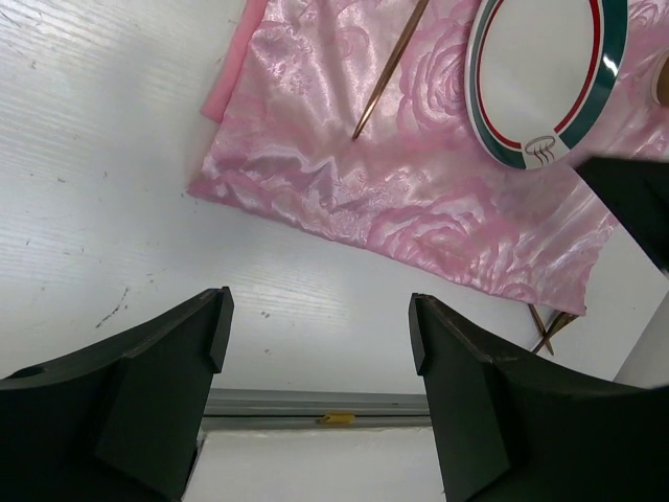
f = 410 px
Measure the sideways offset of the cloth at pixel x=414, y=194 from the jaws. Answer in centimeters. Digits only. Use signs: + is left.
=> -7.8
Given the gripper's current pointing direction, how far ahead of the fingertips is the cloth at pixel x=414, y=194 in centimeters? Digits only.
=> 20.1
